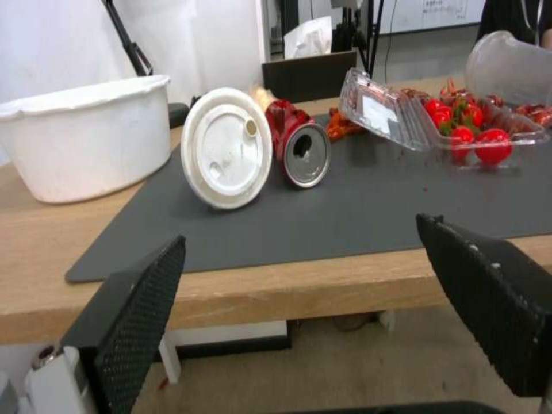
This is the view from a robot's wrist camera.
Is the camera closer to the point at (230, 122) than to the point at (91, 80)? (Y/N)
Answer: Y.
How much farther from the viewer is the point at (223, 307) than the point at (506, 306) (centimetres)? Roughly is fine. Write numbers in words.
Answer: Twelve centimetres.
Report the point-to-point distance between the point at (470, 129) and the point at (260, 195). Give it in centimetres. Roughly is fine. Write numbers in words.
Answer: Twenty-seven centimetres.
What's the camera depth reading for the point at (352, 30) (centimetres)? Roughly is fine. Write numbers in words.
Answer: One hundred ninety-one centimetres.
